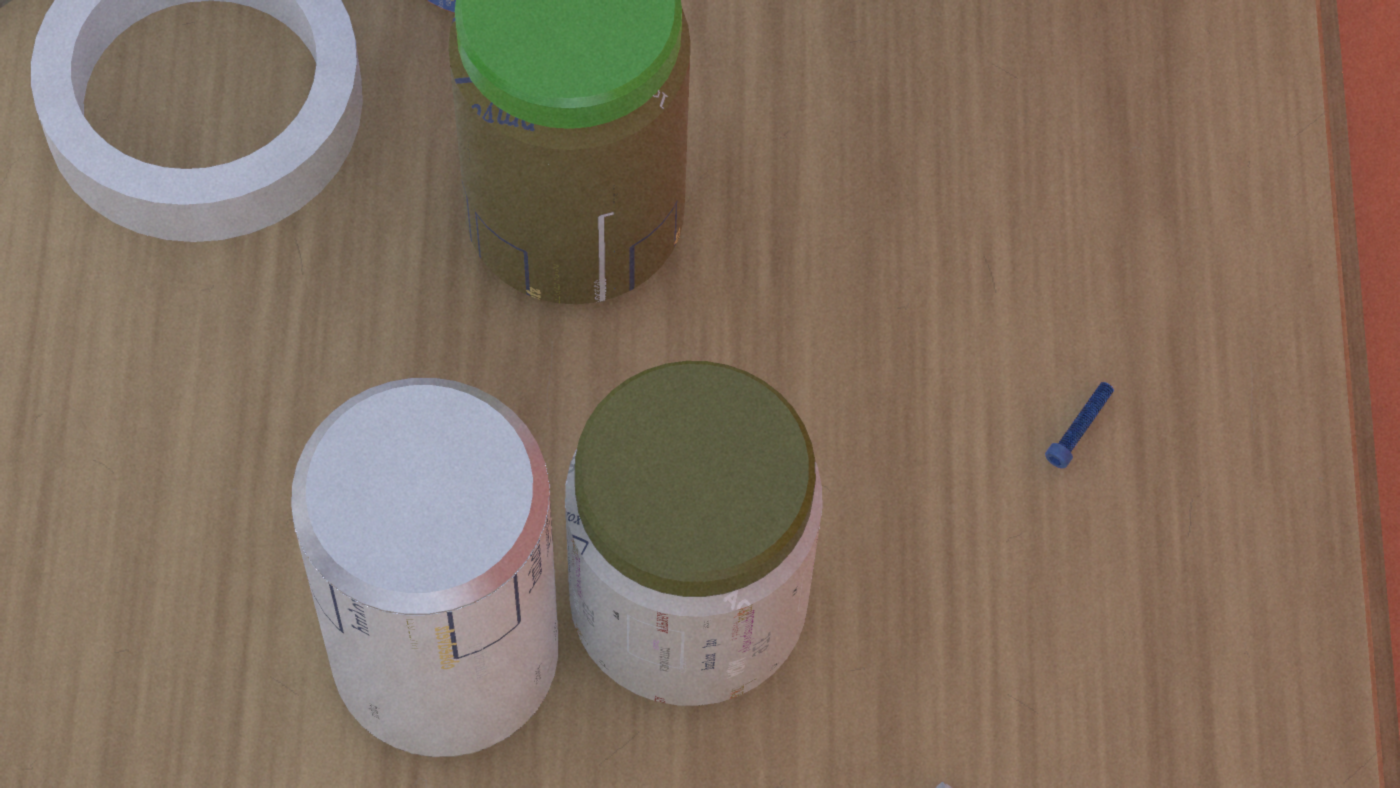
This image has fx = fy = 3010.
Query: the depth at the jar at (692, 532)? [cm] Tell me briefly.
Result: Its depth is about 79.0cm.
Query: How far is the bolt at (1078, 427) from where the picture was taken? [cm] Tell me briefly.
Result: Close to 90.7cm.
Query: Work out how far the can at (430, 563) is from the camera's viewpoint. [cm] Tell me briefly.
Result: I'd estimate 75.9cm.
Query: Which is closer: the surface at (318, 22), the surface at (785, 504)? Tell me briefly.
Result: The surface at (785, 504) is in front.
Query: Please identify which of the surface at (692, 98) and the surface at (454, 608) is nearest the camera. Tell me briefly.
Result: The surface at (454, 608) sits closer.
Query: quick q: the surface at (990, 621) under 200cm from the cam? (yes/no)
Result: Yes.
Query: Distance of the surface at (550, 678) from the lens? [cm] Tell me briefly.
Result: The camera is 86.5cm from the surface at (550, 678).
